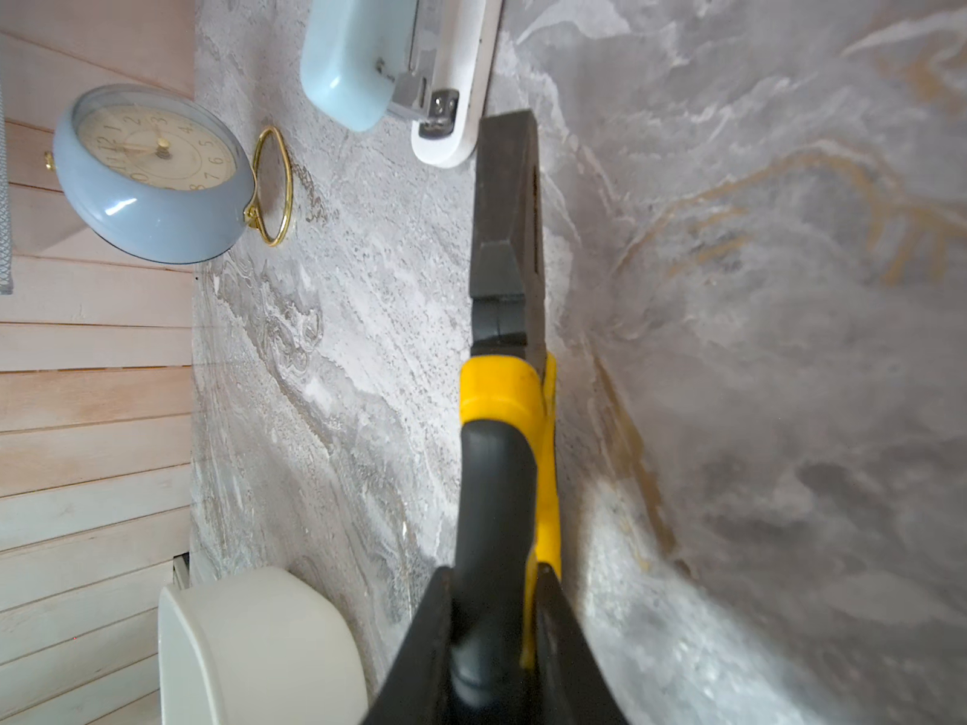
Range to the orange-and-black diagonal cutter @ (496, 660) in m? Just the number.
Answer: 0.066
